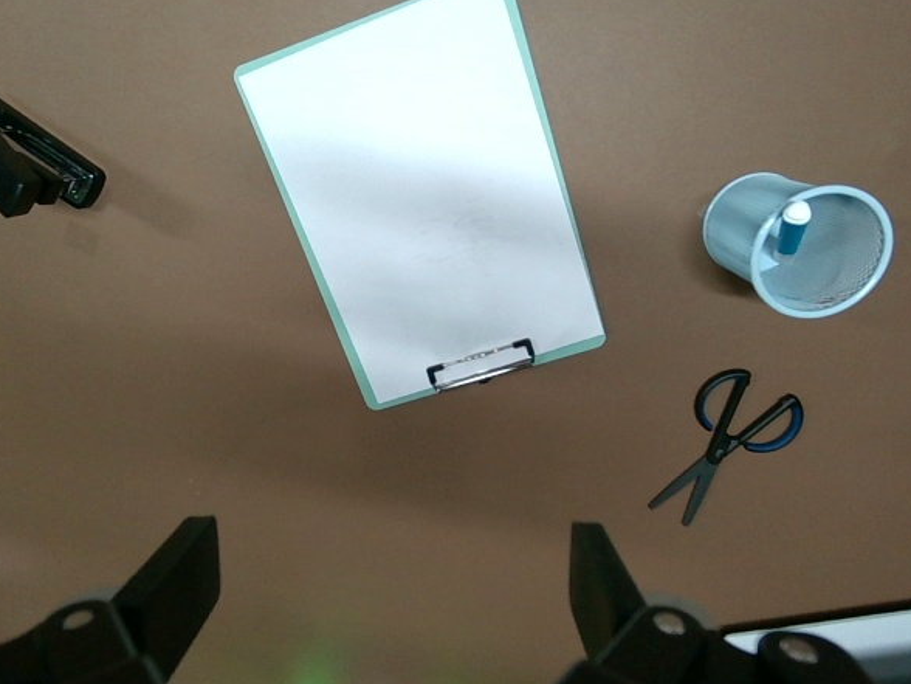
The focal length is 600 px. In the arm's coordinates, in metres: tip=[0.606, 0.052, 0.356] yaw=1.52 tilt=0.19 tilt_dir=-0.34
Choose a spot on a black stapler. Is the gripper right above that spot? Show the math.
Black stapler: pixel (17, 163)
Going straight down, the gripper lands at: (443, 263)
Error right in the picture ≈ -0.305 m
Error up in the picture ≈ 0.090 m
Picture right, in the arm's axes = (cos(yaw), sin(yaw)) = (cos(1.52), sin(1.52)) = (0.051, 0.999)
Picture up, in the arm's axes = (-sin(yaw), cos(yaw)) = (-0.999, 0.051)
Move = error right × picture right + error up × picture up = -0.305 × (0.051, 0.999) + 0.090 × (-0.999, 0.051) = (-0.105, -0.300) m
Target = tip + move = (0.606, 0.052) + (-0.105, -0.300) = (0.501, -0.248) m
Length of the move = √((-0.105)² + (-0.300)²) = 0.318 m
Lined up (within 0.02 m)? 0.318 ≥ 0.02, so no
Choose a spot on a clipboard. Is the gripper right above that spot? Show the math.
Clipboard: pixel (402, 124)
Going straight down, the gripper lands at: (443, 263)
Error right in the picture ≈ -0.032 m
Error up in the picture ≈ 0.113 m
Picture right, in the arm's axes = (cos(yaw), sin(yaw)) = (cos(1.52), sin(1.52)) = (0.051, 0.999)
Picture up, in the arm's axes = (-sin(yaw), cos(yaw)) = (-0.999, 0.051)
Move = error right × picture right + error up × picture up = -0.032 × (0.051, 0.999) + 0.113 × (-0.999, 0.051) = (-0.115, -0.026) m
Target = tip + move = (0.606, 0.052) + (-0.115, -0.026) = (0.491, 0.026) m
Length of the move = √((-0.115)² + (-0.026)²) = 0.118 m
Lined up (within 0.02 m)? 0.118 ≥ 0.02, so no
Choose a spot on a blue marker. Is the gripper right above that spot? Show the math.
Blue marker: pixel (798, 210)
Going straight down, the gripper lands at: (443, 263)
Error right in the picture ≈ 0.223 m
Error up in the picture ≈ 0.057 m
Picture right, in the arm's axes = (cos(yaw), sin(yaw)) = (cos(1.52), sin(1.52)) = (0.051, 0.999)
Picture up, in the arm's axes = (-sin(yaw), cos(yaw)) = (-0.999, 0.051)
Move = error right × picture right + error up × picture up = 0.223 × (0.051, 0.999) + 0.057 × (-0.999, 0.051) = (-0.046, 0.226) m
Target = tip + move = (0.606, 0.052) + (-0.046, 0.226) = (0.560, 0.278) m
Length of the move = √((-0.046)² + 0.226²) = 0.231 m
Lined up (within 0.02 m)? 0.231 ≥ 0.02, so no
